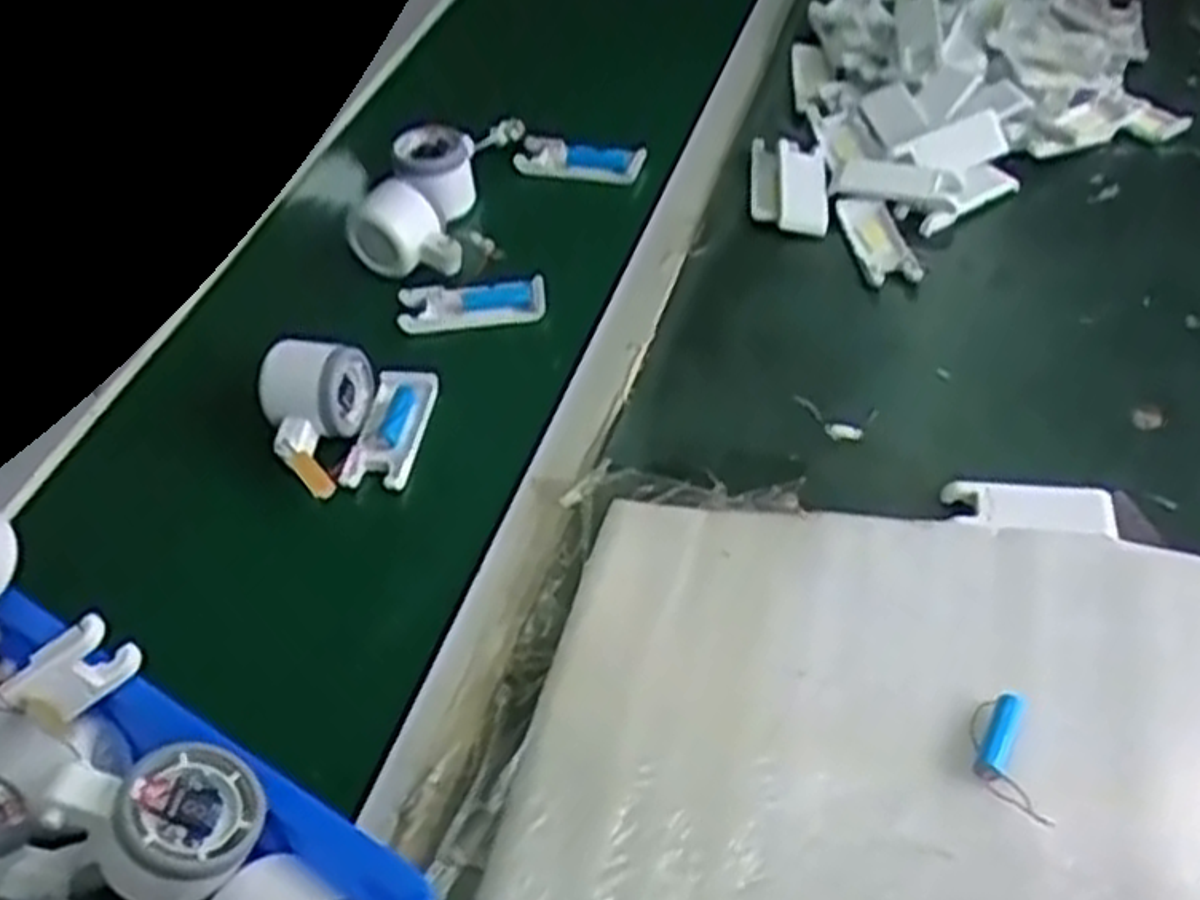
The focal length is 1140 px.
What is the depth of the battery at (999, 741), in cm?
58.6
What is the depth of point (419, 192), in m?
0.851
